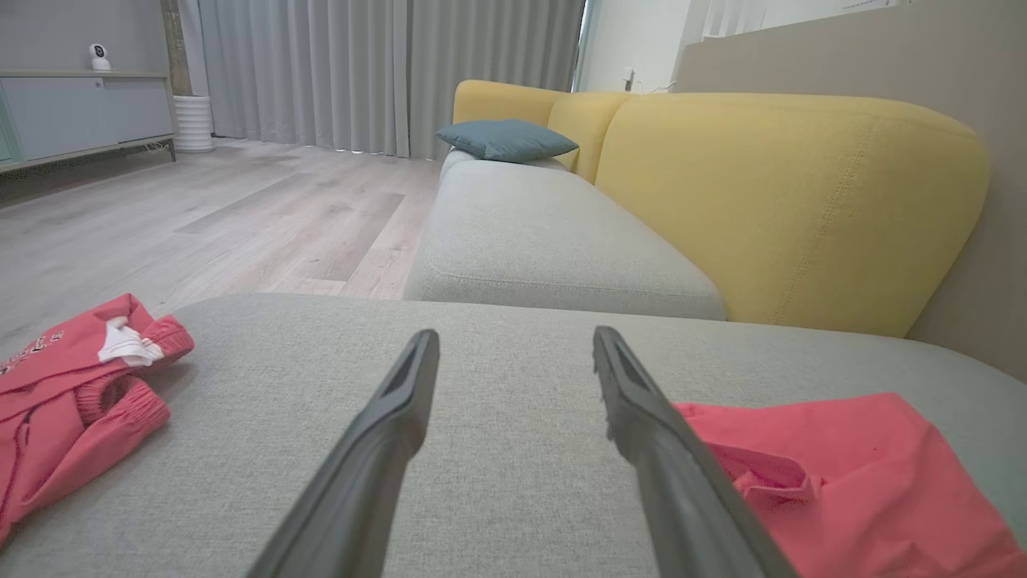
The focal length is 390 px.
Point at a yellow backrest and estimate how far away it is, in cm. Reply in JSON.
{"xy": [811, 193], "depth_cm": 58.8}
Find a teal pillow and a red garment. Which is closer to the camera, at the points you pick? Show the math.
Teal pillow: pixel (511, 141), depth ≈ 160.9 cm
Red garment: pixel (843, 466), depth ≈ 23.3 cm
Depths: 23.3 < 160.9
Closer: red garment
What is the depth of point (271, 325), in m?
0.373
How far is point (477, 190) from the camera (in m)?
1.023
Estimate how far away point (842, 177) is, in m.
0.555
